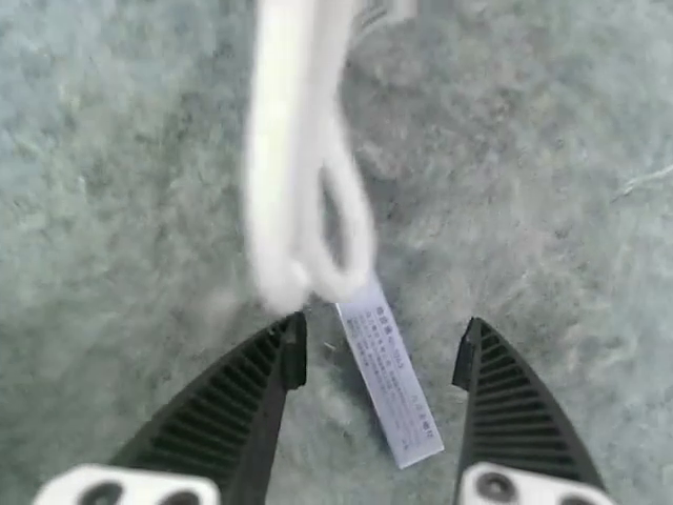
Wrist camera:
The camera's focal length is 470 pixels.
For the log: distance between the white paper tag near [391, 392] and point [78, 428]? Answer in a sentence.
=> Measured in 3D, the distance from the white paper tag near [391, 392] to point [78, 428] is 10.0 cm.
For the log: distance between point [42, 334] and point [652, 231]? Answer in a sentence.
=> Measured in 3D, the distance from point [42, 334] to point [652, 231] is 21.5 cm.
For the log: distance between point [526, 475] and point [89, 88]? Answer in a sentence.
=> Measured in 3D, the distance from point [526, 475] to point [89, 88] is 17.4 cm.
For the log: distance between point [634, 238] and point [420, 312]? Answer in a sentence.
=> Measured in 3D, the distance from point [634, 238] to point [420, 312] is 8.5 cm.
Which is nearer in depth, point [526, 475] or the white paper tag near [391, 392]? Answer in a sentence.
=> Looking at point [526, 475] and the white paper tag near [391, 392], what sits nearer the lens is point [526, 475].
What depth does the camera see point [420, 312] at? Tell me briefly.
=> The camera sees point [420, 312] at a depth of 16.5 cm.
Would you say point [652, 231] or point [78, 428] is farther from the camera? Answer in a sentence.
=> In this photo, of point [652, 231] and point [78, 428], the more distant one is point [652, 231].
